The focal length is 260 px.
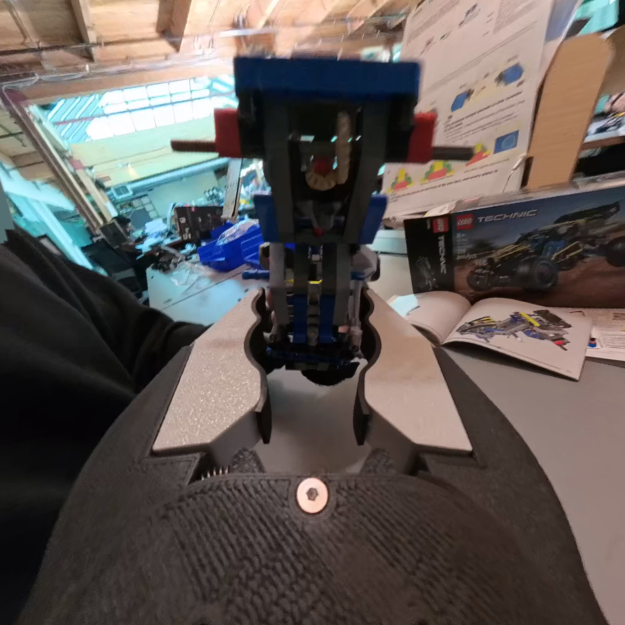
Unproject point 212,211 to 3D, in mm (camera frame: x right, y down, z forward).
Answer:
(-699, -704, 1826)

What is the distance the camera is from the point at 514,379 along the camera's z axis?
0.900 ft

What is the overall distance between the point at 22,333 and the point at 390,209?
0.599 meters

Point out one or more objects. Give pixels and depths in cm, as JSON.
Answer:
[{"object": "grey table", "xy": [541, 423], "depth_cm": 23.0}, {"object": "open instruction booklet", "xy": [508, 331], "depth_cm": 31.0}]

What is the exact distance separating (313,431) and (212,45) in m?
6.336

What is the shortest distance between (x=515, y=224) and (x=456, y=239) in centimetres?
6.7

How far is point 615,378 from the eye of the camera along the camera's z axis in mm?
244

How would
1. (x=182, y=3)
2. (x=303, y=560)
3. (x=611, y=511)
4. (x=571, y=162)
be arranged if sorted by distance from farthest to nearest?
(x=182, y=3) > (x=571, y=162) > (x=611, y=511) > (x=303, y=560)

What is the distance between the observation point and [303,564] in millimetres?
42

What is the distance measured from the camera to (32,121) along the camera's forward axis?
12.068 ft

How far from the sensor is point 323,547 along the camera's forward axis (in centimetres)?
4.3

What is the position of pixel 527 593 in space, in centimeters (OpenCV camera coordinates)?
(3.2, 4.2, 3.9)

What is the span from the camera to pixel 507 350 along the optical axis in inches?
11.48

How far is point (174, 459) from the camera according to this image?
59mm

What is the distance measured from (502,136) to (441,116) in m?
0.133

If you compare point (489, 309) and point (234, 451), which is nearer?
point (234, 451)

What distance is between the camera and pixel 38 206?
474.9 cm

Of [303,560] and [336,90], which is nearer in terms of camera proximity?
[303,560]
